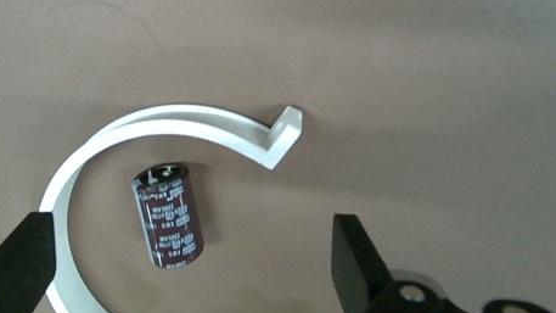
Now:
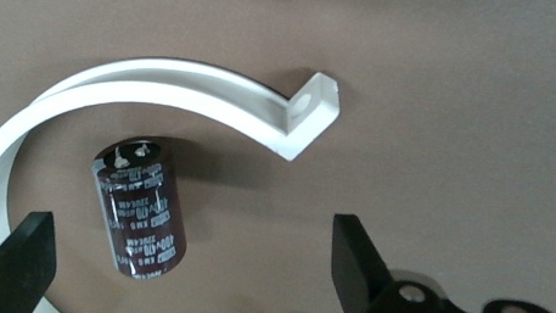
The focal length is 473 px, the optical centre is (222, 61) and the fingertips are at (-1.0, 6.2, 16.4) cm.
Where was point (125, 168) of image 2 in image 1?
[156, 183]
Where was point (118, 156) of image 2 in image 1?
[150, 176]
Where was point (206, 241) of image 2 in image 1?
[220, 241]
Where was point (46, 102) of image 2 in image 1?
[95, 141]
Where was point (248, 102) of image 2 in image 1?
[239, 130]
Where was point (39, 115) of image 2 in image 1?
[90, 151]
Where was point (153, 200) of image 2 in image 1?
[177, 205]
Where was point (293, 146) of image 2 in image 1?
[272, 159]
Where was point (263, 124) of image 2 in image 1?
[249, 144]
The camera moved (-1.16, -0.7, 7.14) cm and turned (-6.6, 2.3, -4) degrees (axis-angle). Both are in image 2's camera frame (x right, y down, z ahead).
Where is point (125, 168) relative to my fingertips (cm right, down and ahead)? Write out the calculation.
Same point in image 1: (156, 183)
Lens distortion: small
Without the rotation = (156, 183) rotated by (6.6, -2.3, 4) degrees = (132, 122)
Disparity in y = 122 - 168 = -46 px
Pixels from centre = 122 - 61 = 61 px
Depth = (focal length * move down - pixels from centre * move ahead) / disparity = (473 * (-0.7) - 61 * 7.14) / (-46) = (-331.1 - 435.54) / (-46) = -766.64 / (-46) = 16.7 cm
Right of the camera = (x - centre x) * depth / focal length = (125 - 222) * 16.7 / 473 = -3.4 cm
Down from the camera = (y - centre y) * depth / focal length = (168 - 61) * 16.7 / 473 = 3.8 cm
From the fingertips = (right, down, depth) - fingertips = (-3.4, 3.8, 16.7) - (-1.0, 6.2, 16.4) = (-2.4, -2.4, 0.3) cm
Between the fingers? no
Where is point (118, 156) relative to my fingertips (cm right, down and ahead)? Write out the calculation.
Same point in image 1: (150, 176)
Lens distortion: small
Without the rotation = (150, 176) rotated by (6.6, -2.3, 4) degrees = (126, 114)
Disparity in y = 114 - 156 = -42 px
Pixels from centre = 114 - 61 = 53 px
Depth = (focal length * move down - pixels from centre * move ahead) / disparity = (473 * (-0.7) - 53 * 7.14) / (-42) = (-331.1 - 378.42) / (-42) = -709.52 / (-42) = 16.9 cm
Right of the camera = (x - centre x) * depth / focal length = (118 - 222) * 16.9 / 473 = -3.7 cm
Down from the camera = (y - centre y) * depth / focal length = (156 - 61) * 16.9 / 473 = 3.4 cm
From the fingertips = (right, down, depth) - fingertips = (-3.7, 3.4, 16.9) - (-1.0, 6.2, 16.4) = (-2.7, -2.8, 0.5) cm
Between the fingers? no
